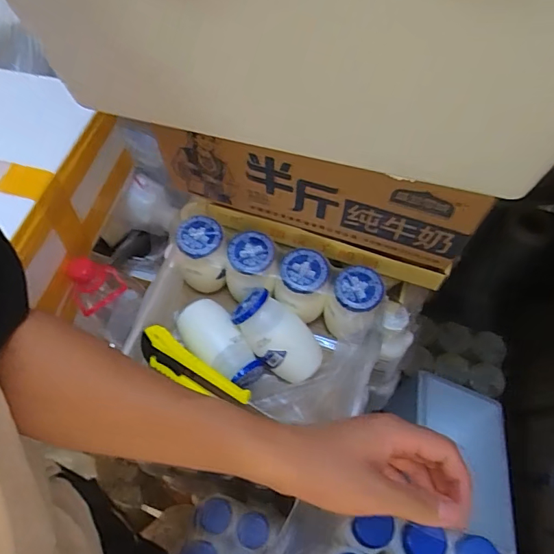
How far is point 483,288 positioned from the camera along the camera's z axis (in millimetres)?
1287

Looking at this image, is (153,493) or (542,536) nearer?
(542,536)

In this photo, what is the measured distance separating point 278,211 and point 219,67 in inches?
6.76

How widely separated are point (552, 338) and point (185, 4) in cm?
113.4

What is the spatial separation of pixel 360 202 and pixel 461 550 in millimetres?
340

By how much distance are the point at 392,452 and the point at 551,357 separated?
0.946m

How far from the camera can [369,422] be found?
0.318m

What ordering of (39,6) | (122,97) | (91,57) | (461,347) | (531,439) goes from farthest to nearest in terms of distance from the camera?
1. (461,347)
2. (531,439)
3. (122,97)
4. (91,57)
5. (39,6)

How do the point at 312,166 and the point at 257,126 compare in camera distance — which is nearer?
the point at 257,126

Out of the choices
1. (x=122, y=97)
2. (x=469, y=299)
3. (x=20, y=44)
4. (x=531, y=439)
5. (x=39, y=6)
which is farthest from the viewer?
(x=469, y=299)

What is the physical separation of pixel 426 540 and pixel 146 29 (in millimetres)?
484

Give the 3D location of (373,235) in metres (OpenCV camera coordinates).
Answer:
(0.087, -0.038, 0.421)

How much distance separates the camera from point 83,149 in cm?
50.5

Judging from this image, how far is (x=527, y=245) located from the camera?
119.1 centimetres

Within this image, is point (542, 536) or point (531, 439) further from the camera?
point (531, 439)

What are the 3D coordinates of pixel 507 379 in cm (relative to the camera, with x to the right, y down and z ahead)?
(55.2, 24.6, 111.2)

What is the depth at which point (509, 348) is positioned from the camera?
3.814 feet

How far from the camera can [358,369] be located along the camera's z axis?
0.487m

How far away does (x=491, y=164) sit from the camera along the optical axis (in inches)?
11.29

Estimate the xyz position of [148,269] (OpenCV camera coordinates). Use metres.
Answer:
(-0.207, -0.012, 0.748)

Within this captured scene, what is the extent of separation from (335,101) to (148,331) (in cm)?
29.0

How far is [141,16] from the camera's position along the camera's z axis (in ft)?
0.865

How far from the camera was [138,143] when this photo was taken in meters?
0.662
